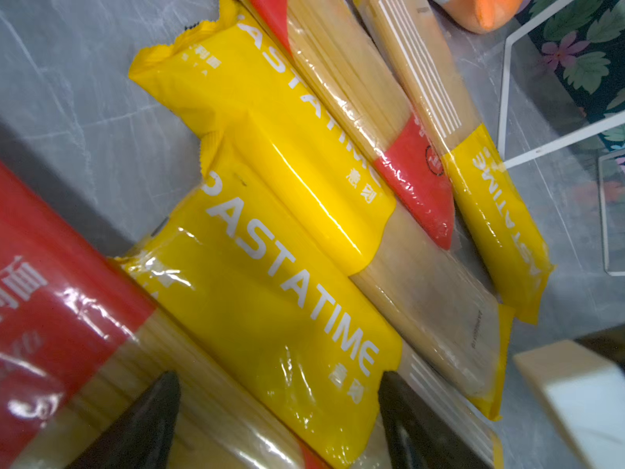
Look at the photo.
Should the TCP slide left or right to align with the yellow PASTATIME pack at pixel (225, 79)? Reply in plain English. The yellow PASTATIME pack at pixel (225, 79) lies to the gripper's left.
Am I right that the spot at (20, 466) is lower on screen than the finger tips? Yes.
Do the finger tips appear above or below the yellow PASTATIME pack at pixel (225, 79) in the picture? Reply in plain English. The finger tips appear below the yellow PASTATIME pack at pixel (225, 79) in the picture.
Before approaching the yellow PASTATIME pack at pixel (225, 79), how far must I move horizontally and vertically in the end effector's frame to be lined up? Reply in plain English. The alignment correction needed for the yellow PASTATIME pack at pixel (225, 79) in the end effector's frame is 2.5 cm to the left and 9.5 cm up.
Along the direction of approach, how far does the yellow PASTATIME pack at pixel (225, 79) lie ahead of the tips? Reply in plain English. Along the gripper's pointing direction, the yellow PASTATIME pack at pixel (225, 79) lies ahead of the fingertips by 8.2 cm.
